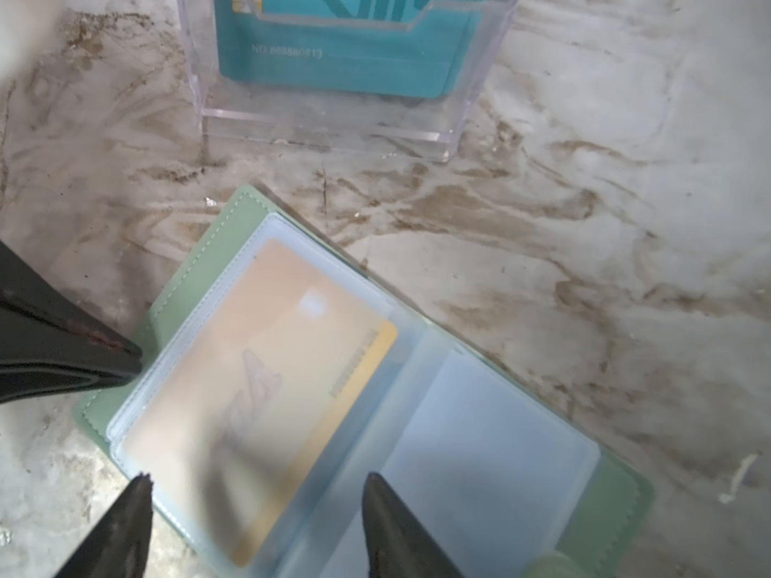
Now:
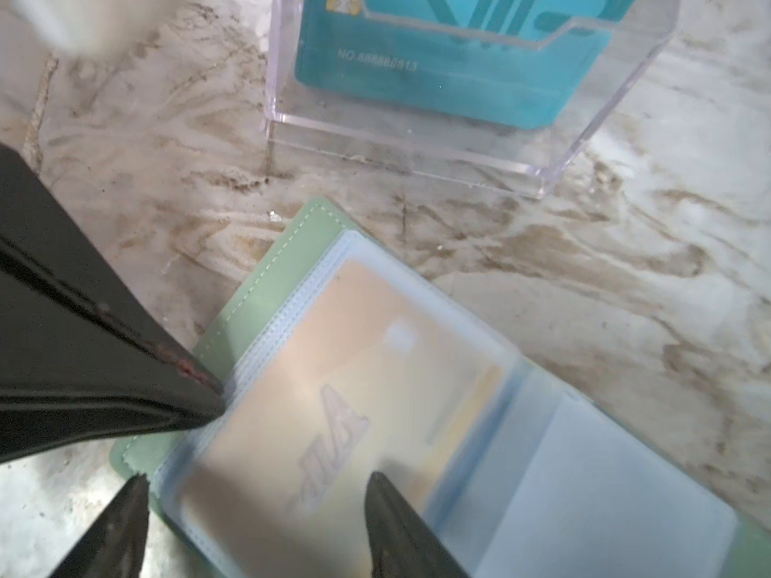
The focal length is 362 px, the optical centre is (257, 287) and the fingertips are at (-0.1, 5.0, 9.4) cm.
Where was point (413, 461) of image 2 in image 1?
[319, 411]
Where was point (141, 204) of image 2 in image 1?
[95, 202]
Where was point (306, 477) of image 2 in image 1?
[228, 426]
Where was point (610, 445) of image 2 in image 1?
[490, 390]
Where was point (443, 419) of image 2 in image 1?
[346, 375]
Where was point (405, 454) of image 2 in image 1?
[313, 405]
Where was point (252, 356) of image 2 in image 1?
[189, 327]
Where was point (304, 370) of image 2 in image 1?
[229, 337]
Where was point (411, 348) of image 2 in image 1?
[321, 313]
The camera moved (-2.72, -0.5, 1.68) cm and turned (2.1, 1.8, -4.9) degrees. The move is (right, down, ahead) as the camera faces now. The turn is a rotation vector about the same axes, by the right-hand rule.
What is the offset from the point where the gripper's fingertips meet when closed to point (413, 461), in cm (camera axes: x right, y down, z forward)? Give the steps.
In image 1: (319, 411)
Lens distortion: small
Corrected for the turn = (319, 411) rotated by (-2.1, -1.8, 4.9) degrees = (297, 430)
Parallax in x = 297 - 413 = -116 px
Pixels from centre = 297 - 257 = 40 px
Depth = (focal length * move right - pixels from centre * move ahead) / parallax = (362 * (-2.72) - 40 * 1.68) / (-116) = (-984.64 - 67.2) / (-116) = -1051.84 / (-116) = 9.1 cm
Right of the camera ~ 3.9 cm
Down from the camera ~ 4.1 cm
From the fingertips = (right, down, depth) - fingertips = (3.9, 4.1, 9.1) - (-0.1, 5.0, 9.4) = (4.0, -0.9, -0.3) cm
Between the fingers? maybe
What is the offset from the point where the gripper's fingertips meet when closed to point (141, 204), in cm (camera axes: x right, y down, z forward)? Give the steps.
In image 1: (95, 202)
Lens distortion: small
Corrected for the turn = (95, 202) rotated by (-2.1, -1.8, 4.9) degrees = (90, 201)
Parallax in x = 90 - 141 = -51 px
Pixels from centre = 90 - 257 = -167 px
Depth = (focal length * move right - pixels from centre * move ahead) / parallax = (362 * (-2.72) - (-167) * 1.68) / (-51) = (-984.64 - (-280.56)) / (-51) = -704.08 / (-51) = 13.8 cm
Right of the camera ~ -4.4 cm
Down from the camera ~ -3.0 cm
From the fingertips = (right, down, depth) - fingertips = (-4.4, -3.0, 13.8) - (-0.1, 5.0, 9.4) = (-4.3, -8.0, 4.4) cm
Between the fingers? no
